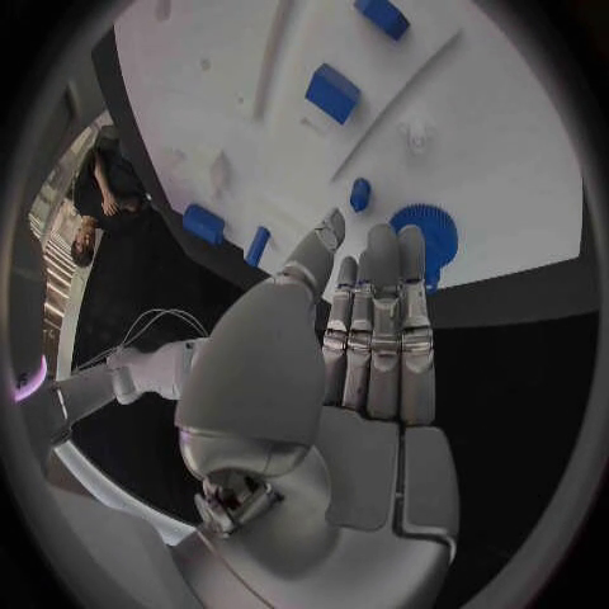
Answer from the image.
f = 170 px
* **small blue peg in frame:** yes
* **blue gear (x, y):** [428, 236]
